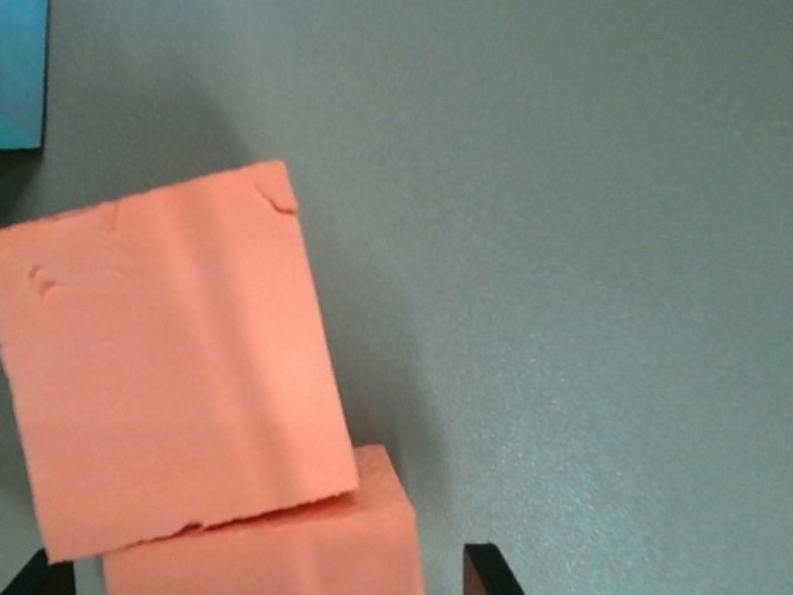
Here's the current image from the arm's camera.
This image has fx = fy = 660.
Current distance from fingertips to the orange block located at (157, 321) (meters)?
0.077 meters
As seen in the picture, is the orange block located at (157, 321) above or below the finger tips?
above
